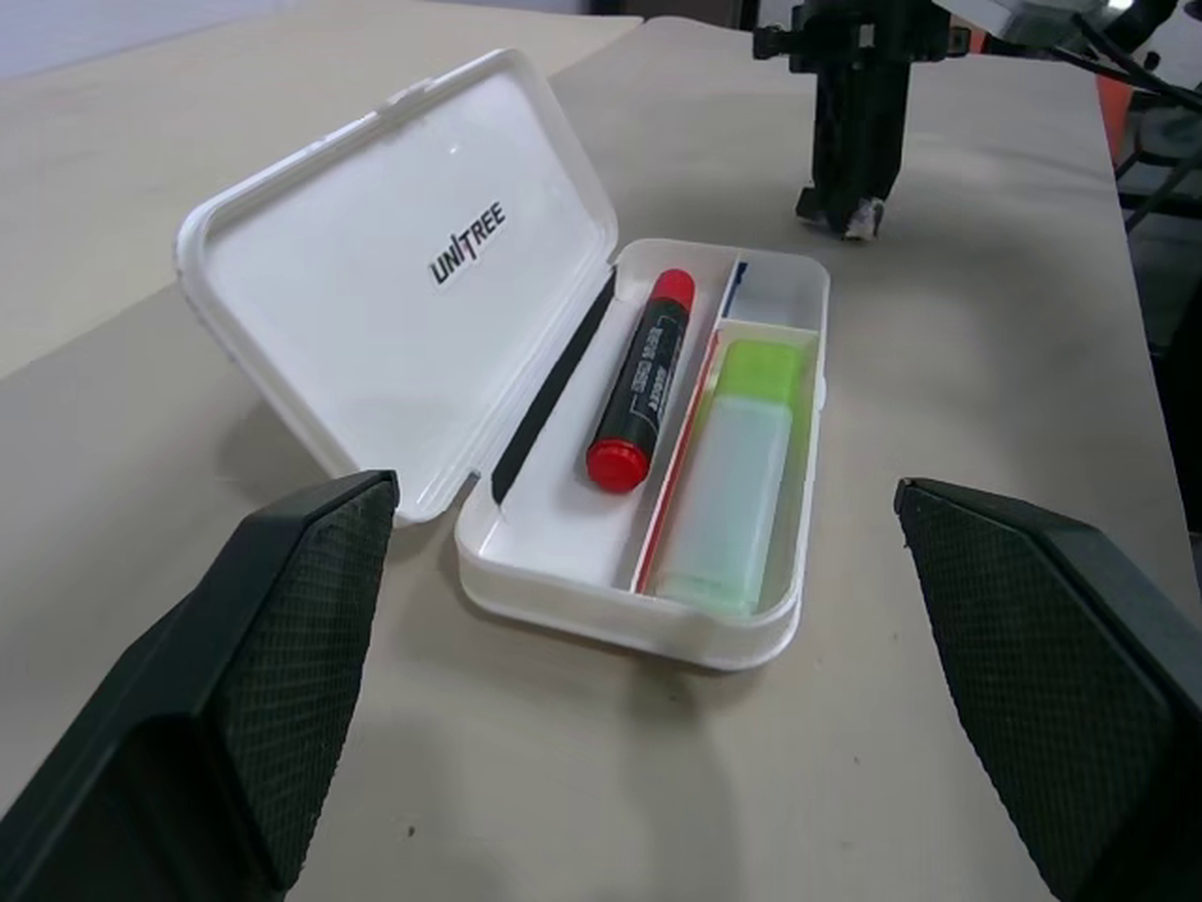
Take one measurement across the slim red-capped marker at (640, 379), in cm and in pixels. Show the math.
True size ≈ 1.6 cm
Edge pixels: (620, 373), (669, 389)
Size in the image = sqrt((669 - 620)^2 + (389 - 373)^2) = 52 px
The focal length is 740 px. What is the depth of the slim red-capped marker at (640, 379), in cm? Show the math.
Depth = focal length * true size / size in the image = 740 * 1.6 / 52 = 22.8 cm
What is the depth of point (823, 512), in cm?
22.2
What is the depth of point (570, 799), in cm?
15.5
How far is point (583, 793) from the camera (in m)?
0.156
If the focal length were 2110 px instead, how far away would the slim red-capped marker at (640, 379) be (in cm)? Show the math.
Depth = focal length * true size / size in the image = 2110 * 1.6 / 52 = 64.9 cm
